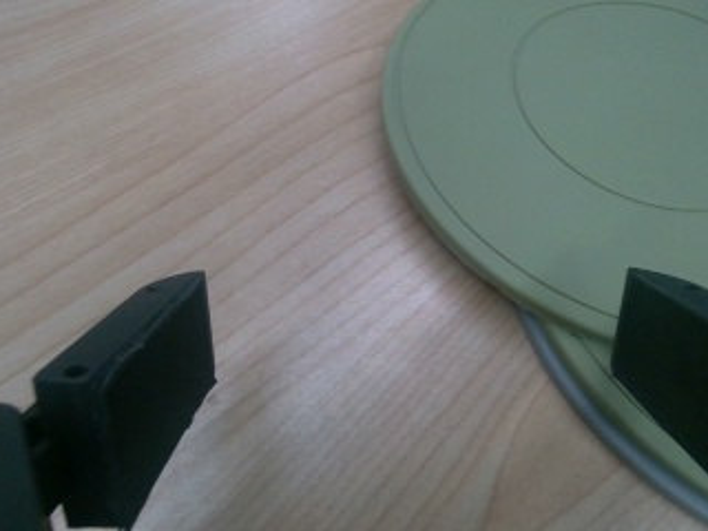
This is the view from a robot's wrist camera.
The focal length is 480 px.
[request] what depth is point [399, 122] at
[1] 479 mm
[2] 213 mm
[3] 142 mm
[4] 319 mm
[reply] 3
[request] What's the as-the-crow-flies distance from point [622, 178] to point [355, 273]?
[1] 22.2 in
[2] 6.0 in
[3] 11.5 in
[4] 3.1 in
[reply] 4
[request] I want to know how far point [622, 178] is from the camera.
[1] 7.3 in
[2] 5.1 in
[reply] 2
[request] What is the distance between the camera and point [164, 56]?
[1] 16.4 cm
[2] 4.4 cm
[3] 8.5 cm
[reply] 1
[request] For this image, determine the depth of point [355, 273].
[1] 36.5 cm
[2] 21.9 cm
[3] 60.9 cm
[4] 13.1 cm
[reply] 4
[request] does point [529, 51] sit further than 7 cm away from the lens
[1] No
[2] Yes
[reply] 2
